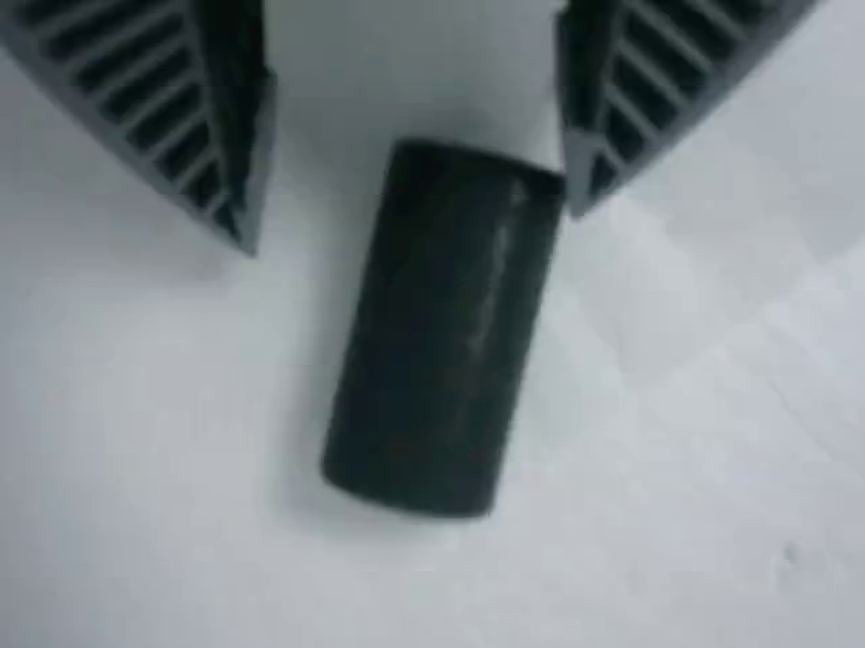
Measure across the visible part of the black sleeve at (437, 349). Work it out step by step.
Actual size ≈ 6.6 cm
Edges: (401, 509), (484, 150)
Apparent size = sqrt((484 - 401)^2 + (509 - 150)^2) = 368 px
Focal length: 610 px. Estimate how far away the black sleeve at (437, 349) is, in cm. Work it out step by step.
Distance = focal length * actual size / apparent size = 610 * 6.6 / 368 = 10.9 cm
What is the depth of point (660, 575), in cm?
12.4
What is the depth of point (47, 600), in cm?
14.4
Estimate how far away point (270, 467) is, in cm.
14.0
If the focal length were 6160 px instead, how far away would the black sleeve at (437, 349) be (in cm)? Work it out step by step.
Distance = focal length * actual size / apparent size = 6160 * 6.6 / 368 = 110.5 cm
